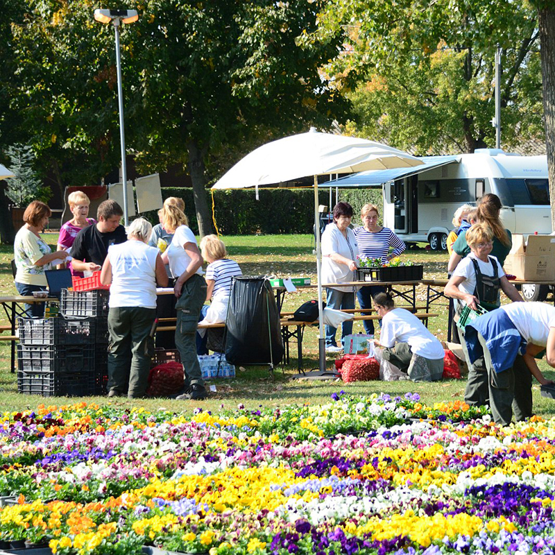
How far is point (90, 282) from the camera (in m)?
17.359
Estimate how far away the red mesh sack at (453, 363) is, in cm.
1885.9
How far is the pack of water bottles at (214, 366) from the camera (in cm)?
1942.2
